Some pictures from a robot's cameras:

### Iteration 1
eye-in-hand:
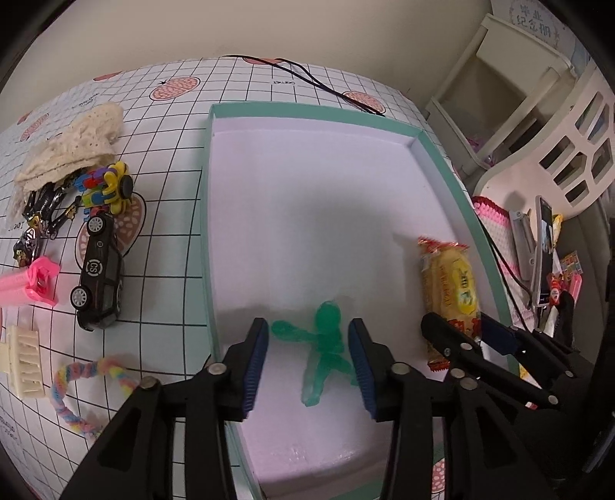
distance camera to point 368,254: 17.7 cm.

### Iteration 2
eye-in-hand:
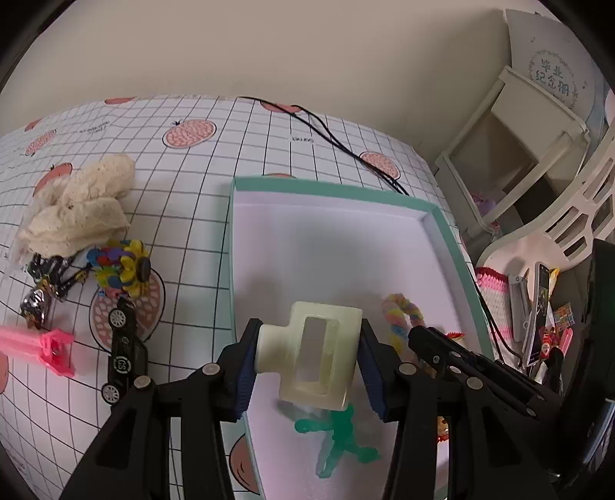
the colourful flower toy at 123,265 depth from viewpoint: 11.7 cm.
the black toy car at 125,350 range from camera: 10.0 cm.
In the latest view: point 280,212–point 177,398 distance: 18.9 cm.
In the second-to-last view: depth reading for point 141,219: 14.6 cm.
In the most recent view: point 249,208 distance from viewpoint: 21.6 cm.
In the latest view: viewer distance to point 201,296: 17.1 cm.
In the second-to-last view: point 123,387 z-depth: 10.2 cm.
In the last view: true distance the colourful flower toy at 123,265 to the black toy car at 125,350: 5.3 cm.
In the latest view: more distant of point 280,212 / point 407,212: Point 407,212.
